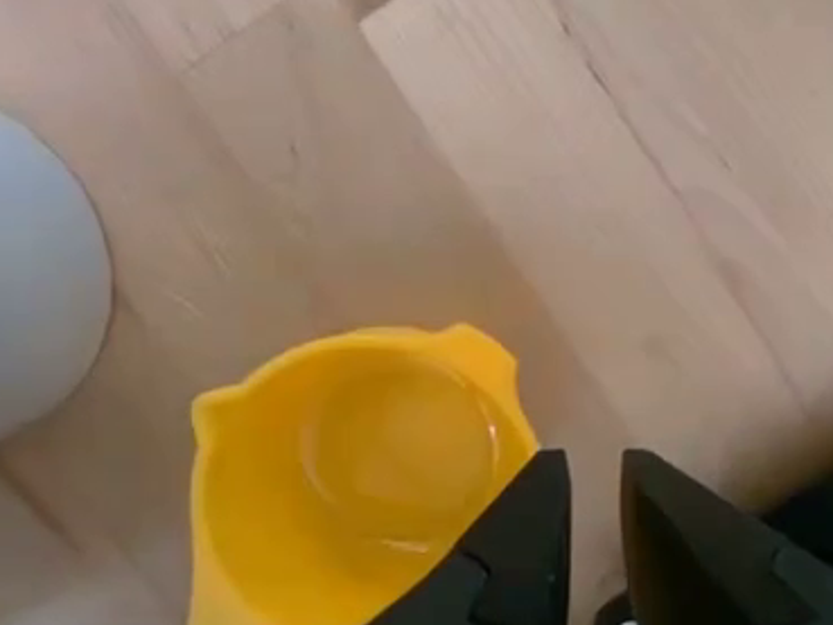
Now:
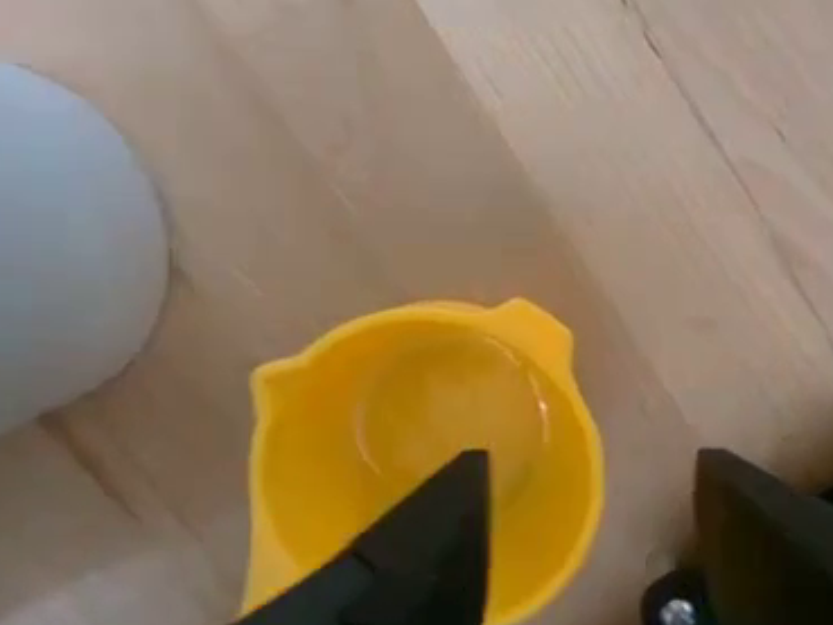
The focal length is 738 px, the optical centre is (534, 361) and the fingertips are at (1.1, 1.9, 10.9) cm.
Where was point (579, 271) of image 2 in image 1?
[525, 296]
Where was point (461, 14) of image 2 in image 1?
[407, 46]
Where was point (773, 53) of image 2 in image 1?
[713, 81]
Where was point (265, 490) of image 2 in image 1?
[207, 519]
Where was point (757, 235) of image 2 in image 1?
[703, 260]
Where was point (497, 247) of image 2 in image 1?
[444, 273]
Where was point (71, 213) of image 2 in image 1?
[5, 240]
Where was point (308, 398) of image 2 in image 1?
[250, 426]
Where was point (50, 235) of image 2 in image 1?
out of view
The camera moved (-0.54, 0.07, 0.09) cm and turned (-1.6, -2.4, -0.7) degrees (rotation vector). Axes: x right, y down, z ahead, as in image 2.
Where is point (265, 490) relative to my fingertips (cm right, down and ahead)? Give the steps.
Match in image 1: (207, 519)
Lens distortion: small
With the camera's turn undone = (207, 519) rotated by (1.6, 2.4, 0.7) degrees = (243, 491)
Shift in x = 243 - 265 = -22 px
Pixels from centre = 243 - 534 = -291 px
Depth = (focal length * move right - pixels from centre * move ahead) / shift = (738 * (-0.54) - (-291) * 0.09) / (-22) = (-398.52 - (-26.19)) / (-22) = -372.33 / (-22) = 16.9 cm
Right of the camera = (x - centre x) * depth / focal length = (265 - 534) * 16.9 / 738 = -6.2 cm
Down from the camera = (y - centre y) * depth / focal length = (490 - 361) * 16.9 / 738 = 3.0 cm
Offset = (right, down, depth) - fingertips = (-6.2, 3.0, 16.9) - (1.1, 1.9, 10.9) = (-7.3, 1.1, 6.0) cm
Between the fingers? no
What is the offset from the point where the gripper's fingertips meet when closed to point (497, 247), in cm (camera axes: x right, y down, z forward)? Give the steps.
Match in image 1: (444, 273)
Lens distortion: small
With the camera's turn undone = (444, 273) rotated by (1.6, 2.4, 0.7) degrees = (476, 252)
Shift in x = 476 - 497 = -21 px
Pixels from centre = 476 - 534 = -58 px
Depth = (focal length * move right - pixels from centre * move ahead) / shift = (738 * (-0.54) - (-58) * 0.09) / (-21) = (-398.52 - (-5.22)) / (-21) = -393.3 / (-21) = 18.7 cm
Right of the camera = (x - centre x) * depth / focal length = (497 - 534) * 18.7 / 738 = -0.9 cm
Down from the camera = (y - centre y) * depth / focal length = (247 - 361) * 18.7 / 738 = -2.9 cm
Offset = (right, down, depth) - fingertips = (-0.9, -2.9, 18.7) - (1.1, 1.9, 10.9) = (-2.0, -4.8, 7.8) cm
Between the fingers? no
